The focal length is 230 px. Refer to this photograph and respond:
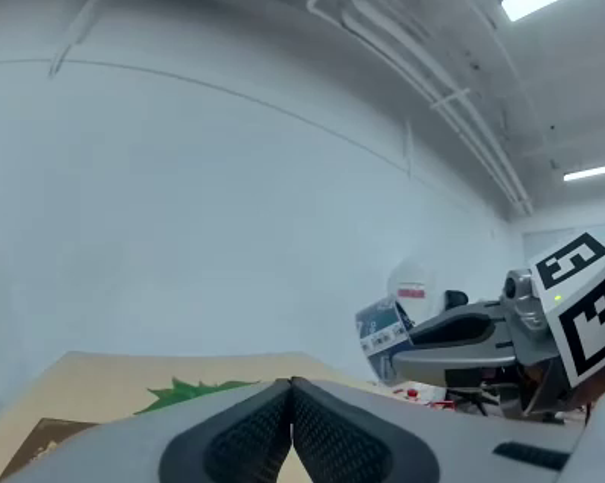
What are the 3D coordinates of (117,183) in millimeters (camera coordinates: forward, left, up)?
(802, 780, 270)

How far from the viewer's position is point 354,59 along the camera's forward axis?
6.045ft

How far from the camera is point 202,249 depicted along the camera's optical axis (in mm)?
958

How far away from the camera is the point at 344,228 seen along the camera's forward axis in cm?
141.4

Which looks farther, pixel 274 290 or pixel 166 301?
pixel 274 290

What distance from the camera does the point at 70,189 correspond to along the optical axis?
27.11 inches

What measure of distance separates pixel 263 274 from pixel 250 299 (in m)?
0.14

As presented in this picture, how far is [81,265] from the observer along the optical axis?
26.78 inches

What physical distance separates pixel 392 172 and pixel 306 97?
2.864ft

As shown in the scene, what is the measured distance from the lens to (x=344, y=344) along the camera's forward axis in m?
1.30

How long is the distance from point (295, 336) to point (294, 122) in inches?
48.97

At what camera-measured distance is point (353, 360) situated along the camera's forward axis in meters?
1.32

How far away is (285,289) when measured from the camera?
1.14 metres

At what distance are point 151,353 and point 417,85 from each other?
2.48 metres

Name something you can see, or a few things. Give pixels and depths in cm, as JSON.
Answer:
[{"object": "tape roll", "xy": [385, 328], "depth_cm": 20.8}]

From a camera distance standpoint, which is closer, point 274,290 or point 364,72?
point 274,290

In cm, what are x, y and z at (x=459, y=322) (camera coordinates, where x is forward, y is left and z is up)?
(20.8, -16.5, -8.1)

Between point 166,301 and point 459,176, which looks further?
point 459,176
